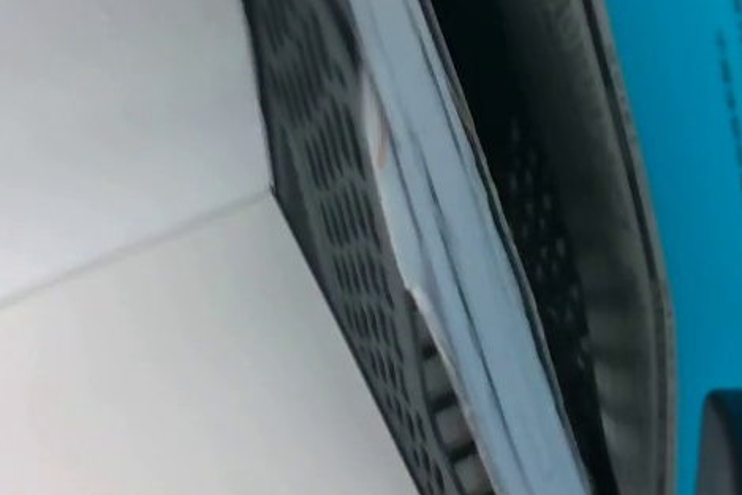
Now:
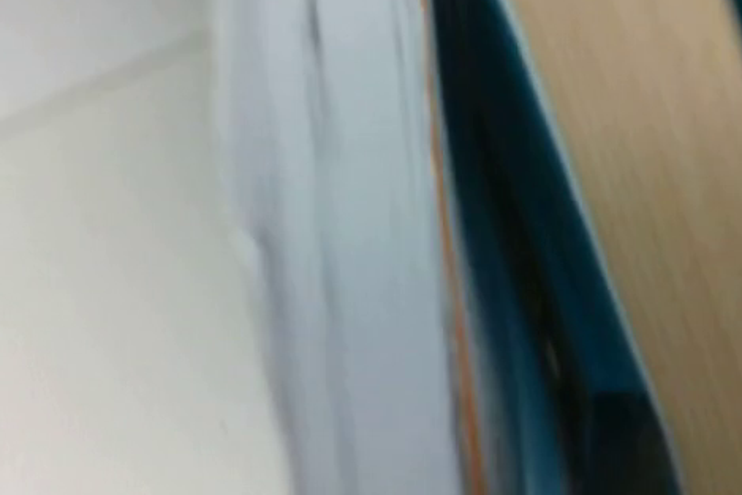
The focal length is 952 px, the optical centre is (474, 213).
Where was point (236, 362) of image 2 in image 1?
[230, 451]
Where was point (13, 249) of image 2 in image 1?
[53, 358]
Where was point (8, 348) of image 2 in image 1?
[45, 439]
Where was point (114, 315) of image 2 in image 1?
[132, 412]
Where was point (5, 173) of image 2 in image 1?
[50, 297]
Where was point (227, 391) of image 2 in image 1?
[221, 474]
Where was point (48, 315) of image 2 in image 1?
[79, 412]
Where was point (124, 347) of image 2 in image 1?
[139, 438]
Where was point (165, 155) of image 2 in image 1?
[178, 283]
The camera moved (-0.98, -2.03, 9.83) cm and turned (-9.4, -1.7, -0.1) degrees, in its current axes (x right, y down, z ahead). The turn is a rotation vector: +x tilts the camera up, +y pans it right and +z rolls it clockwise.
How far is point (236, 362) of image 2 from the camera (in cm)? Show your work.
In image 1: (230, 451)
Lens distortion: small
With the camera's turn undone = (230, 451) rotated by (9.4, 1.7, 0.1) degrees = (266, 289)
Parallax in y = 289 − 362 = -73 px
Pixels from centre = 289 − 213 = 76 px
Depth = (focal length × move down − pixels from centre × move ahead) ÷ parallax = (952 × (-2.03) − 76 × 9.83) ÷ (-73) = (-1932.56 − 747.08) ÷ (-73) = -2679.64 ÷ (-73) = 36.7 cm
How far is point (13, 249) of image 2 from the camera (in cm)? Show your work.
In image 1: (53, 358)
Lens distortion: small
With the camera's turn undone = (53, 358) rotated by (9.4, 1.7, 0.1) degrees = (91, 199)
Parallax in x = 91 − 13 = 78 px
Pixels from centre = 91 − 474 = -383 px
Depth = (focal length × move right − pixels from centre × move ahead) ÷ parallax = (952 × (-0.98) − (-383) × 9.83) ÷ 78 = (-932.96 − (-3764.89)) ÷ 78 = 2831.93 ÷ 78 = 36.3 cm
